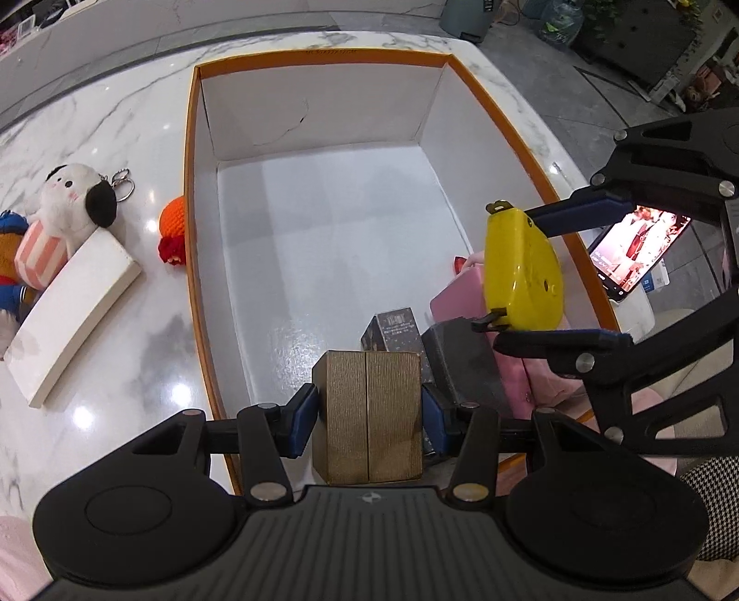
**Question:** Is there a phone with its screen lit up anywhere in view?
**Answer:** Yes, there's a phone with a lit screen on the right.

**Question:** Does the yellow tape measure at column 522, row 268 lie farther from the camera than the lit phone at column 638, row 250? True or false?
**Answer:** False

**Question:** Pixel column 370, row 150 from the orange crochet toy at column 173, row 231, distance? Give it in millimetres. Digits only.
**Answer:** 197

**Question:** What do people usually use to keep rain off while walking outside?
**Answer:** An umbrella

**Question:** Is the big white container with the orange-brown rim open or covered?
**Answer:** Open at the top

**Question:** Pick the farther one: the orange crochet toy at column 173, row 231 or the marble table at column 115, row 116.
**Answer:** marble table

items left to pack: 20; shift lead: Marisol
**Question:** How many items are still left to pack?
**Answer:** 20 items

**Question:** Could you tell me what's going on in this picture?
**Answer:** Black grippers are holding a brown box and a yellow object over a large white container with a few items in it, on a marble table with small toys beside it.

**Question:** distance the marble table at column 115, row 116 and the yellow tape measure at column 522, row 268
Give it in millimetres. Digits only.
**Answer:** 462

